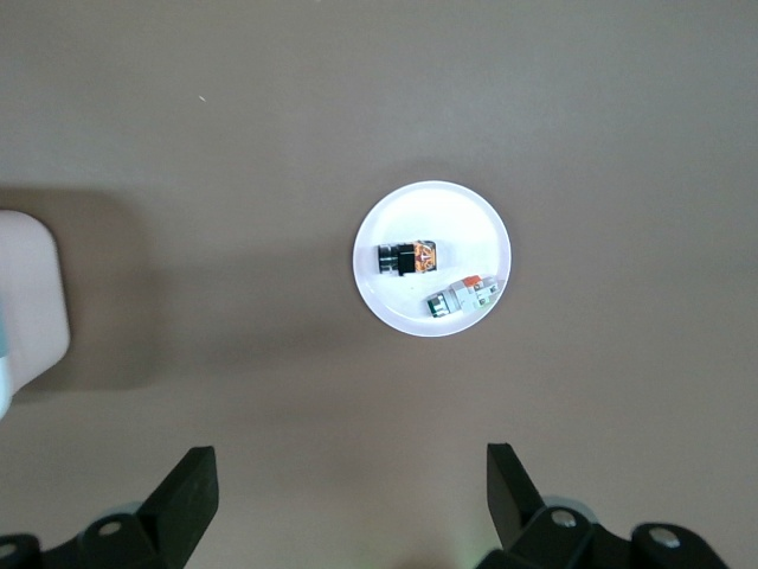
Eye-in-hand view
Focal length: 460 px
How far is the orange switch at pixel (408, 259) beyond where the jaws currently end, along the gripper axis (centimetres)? 37.5
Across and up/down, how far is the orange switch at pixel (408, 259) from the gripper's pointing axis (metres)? right 0.045, up 0.048
